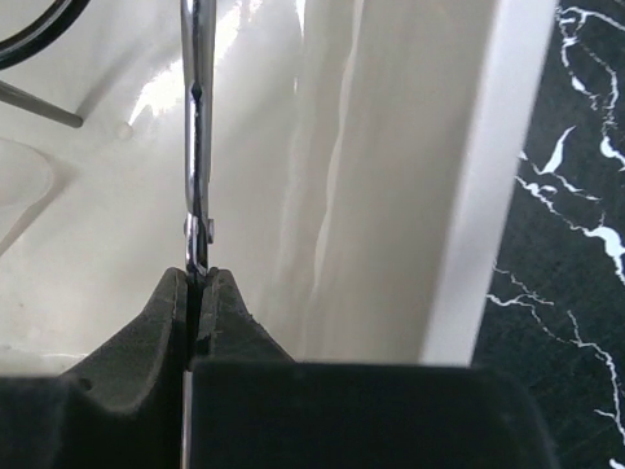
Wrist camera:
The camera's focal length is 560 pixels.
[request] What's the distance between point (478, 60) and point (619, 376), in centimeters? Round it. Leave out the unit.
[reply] 25
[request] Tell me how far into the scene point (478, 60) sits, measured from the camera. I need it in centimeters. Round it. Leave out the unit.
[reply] 11
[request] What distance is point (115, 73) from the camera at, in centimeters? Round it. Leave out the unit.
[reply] 23
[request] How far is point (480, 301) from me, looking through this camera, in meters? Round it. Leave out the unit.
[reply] 0.12
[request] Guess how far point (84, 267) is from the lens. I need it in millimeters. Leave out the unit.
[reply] 257
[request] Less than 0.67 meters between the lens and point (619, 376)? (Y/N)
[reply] Y.
